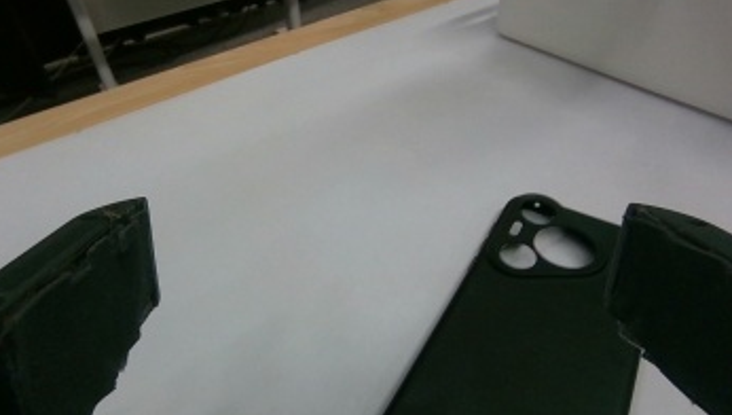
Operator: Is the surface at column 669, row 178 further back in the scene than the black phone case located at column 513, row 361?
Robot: yep
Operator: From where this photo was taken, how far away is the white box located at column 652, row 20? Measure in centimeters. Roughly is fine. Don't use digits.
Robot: thirty-three centimetres
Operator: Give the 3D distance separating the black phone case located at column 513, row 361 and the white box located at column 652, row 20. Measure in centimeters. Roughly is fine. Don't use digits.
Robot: twenty-eight centimetres
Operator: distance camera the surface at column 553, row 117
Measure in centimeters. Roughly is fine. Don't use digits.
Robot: thirty-four centimetres
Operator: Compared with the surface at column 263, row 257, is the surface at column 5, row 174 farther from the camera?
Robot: yep
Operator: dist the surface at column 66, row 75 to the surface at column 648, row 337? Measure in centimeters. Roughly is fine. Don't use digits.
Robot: two hundred ten centimetres
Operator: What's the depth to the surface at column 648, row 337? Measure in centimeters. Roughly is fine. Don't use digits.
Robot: nine centimetres
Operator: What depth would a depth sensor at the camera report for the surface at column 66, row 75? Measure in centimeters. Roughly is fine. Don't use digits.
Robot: one hundred seventy centimetres
